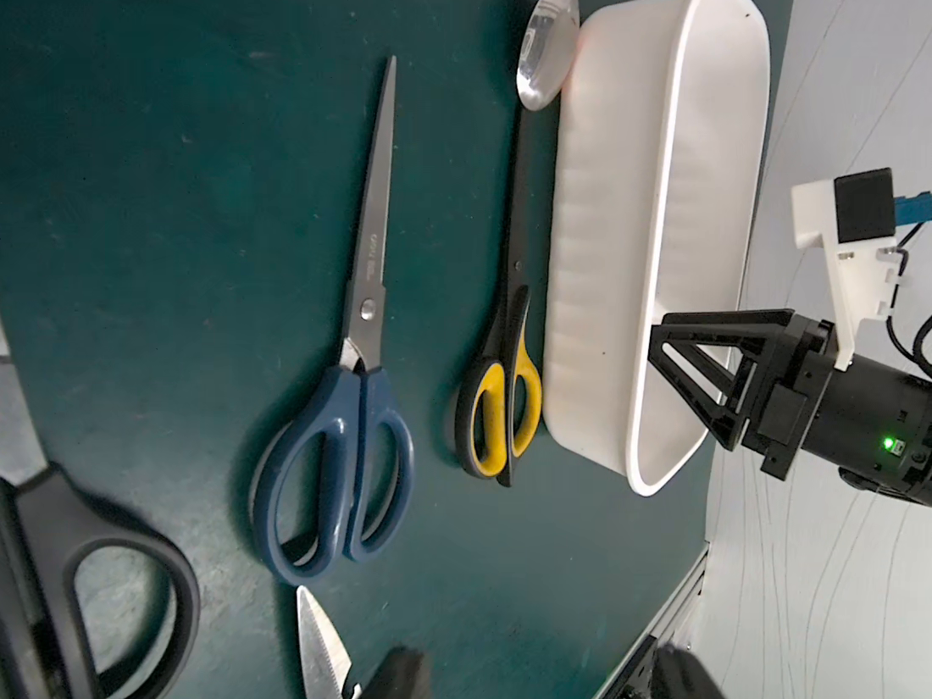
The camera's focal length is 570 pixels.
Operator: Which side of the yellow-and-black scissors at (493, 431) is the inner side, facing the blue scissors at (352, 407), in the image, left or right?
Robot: left
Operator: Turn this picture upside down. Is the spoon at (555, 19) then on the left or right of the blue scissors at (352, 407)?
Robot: left
